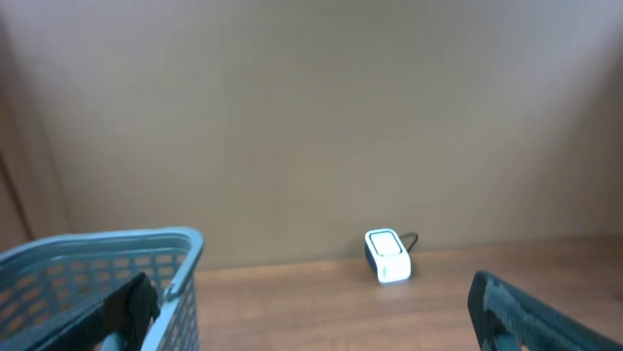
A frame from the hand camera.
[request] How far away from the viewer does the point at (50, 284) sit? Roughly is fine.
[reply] The depth of the point at (50, 284) is 0.50 m.
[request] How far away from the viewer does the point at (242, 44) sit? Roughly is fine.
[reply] The depth of the point at (242, 44) is 0.72 m.
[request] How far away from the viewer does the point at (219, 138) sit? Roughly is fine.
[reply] The depth of the point at (219, 138) is 0.78 m.
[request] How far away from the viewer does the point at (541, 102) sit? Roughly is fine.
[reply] The depth of the point at (541, 102) is 0.83 m.
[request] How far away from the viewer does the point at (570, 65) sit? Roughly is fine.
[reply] The depth of the point at (570, 65) is 0.80 m.
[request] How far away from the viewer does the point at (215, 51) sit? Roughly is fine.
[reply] The depth of the point at (215, 51) is 0.72 m.
